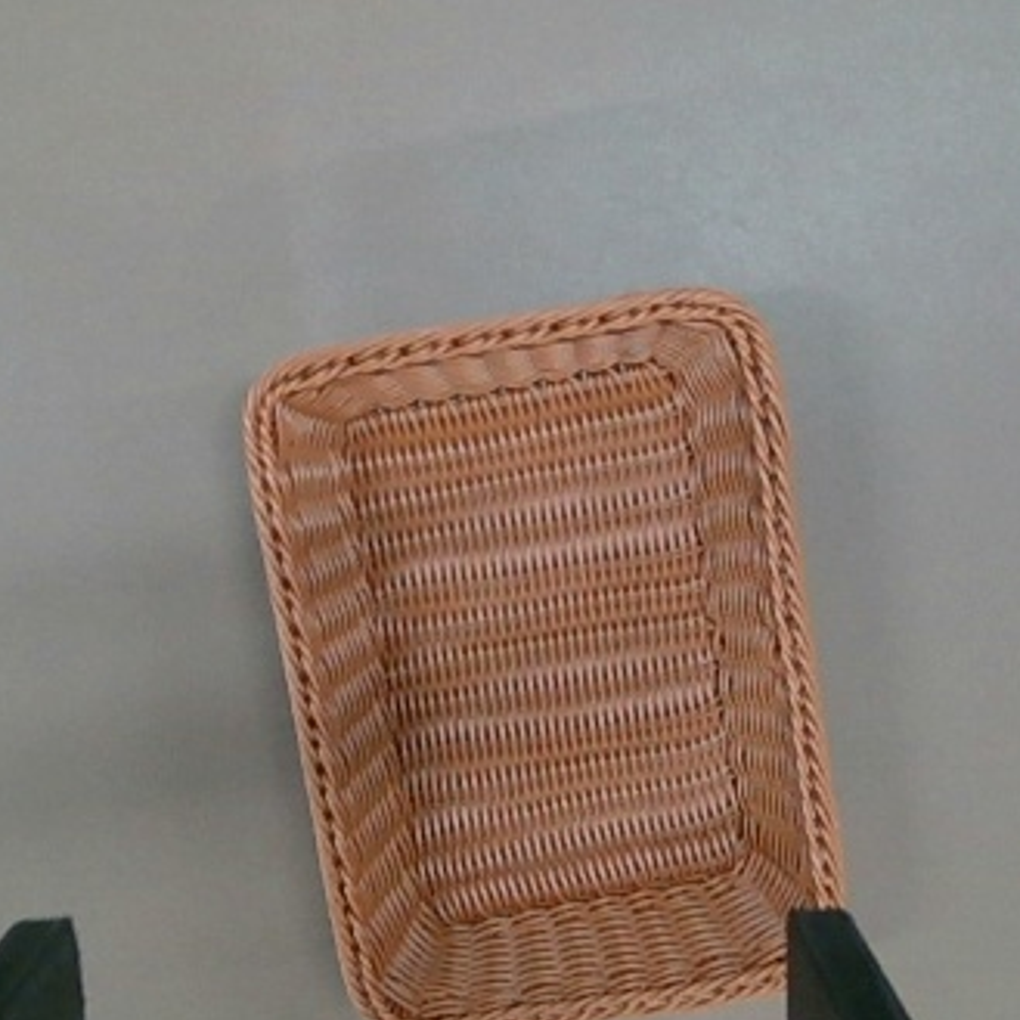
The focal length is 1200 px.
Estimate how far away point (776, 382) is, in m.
0.539
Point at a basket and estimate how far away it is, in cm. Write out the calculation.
Location: (525, 516)
Opposite edges: (496, 321), (613, 1015)
Apparent size = √((613 − 496)² + (1015 − 321)²) = 704 px
Real size ≈ 33.7 cm
Distance from the camera = focal length × real size / apparent size = 1200 × 33.7 / 704 = 57.4 cm
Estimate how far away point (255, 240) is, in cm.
59.3
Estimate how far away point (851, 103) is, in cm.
57.7
